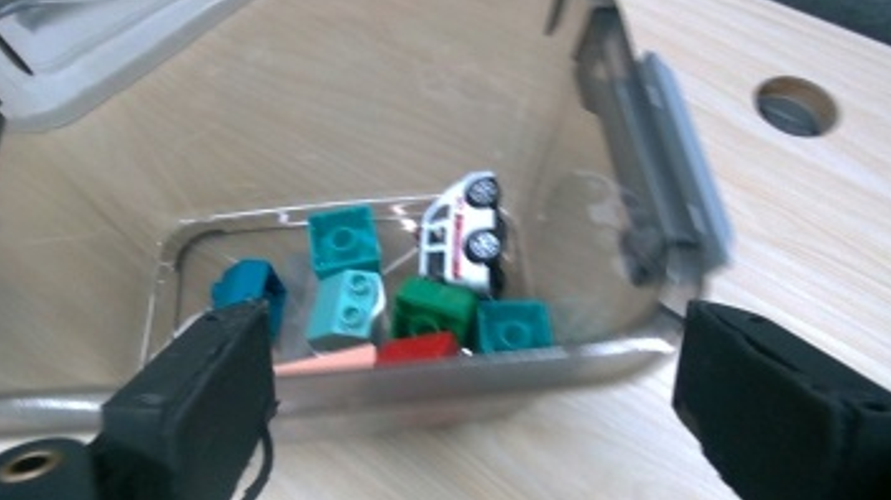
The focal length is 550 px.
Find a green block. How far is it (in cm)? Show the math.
Location: (435, 304)
Opposite edges: (392, 304), (474, 316)
Size in the image = sqrt((474 - 392)^2 + (316 - 304)^2) = 83 px
Actual size: about 3.7 cm
Distance = focal length * actual size / size in the image = 550 * 3.7 / 83 = 24.5 cm
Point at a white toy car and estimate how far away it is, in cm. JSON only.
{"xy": [465, 228], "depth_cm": 25.0}
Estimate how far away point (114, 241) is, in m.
0.304
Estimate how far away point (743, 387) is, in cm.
8.0
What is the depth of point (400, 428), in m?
0.257
